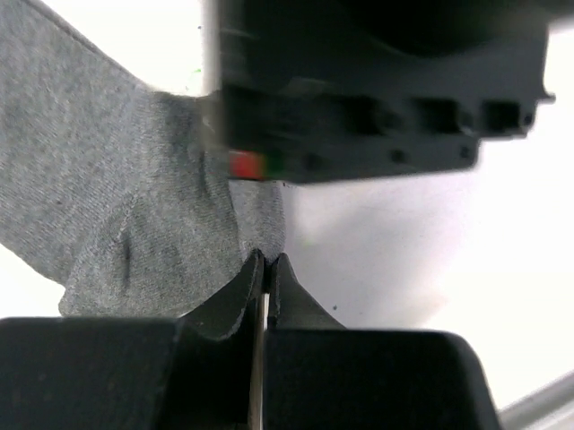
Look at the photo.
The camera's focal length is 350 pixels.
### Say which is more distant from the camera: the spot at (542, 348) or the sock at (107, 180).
I'd go with the spot at (542, 348).

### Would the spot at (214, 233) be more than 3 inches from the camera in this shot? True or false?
true

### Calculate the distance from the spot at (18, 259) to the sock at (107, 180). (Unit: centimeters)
Around 5.0 centimeters.

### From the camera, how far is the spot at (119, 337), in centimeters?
Its depth is about 3.3 centimeters.

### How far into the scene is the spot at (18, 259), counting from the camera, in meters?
The spot at (18, 259) sits about 0.146 meters away.

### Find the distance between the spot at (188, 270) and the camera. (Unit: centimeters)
Roughly 15.4 centimeters.

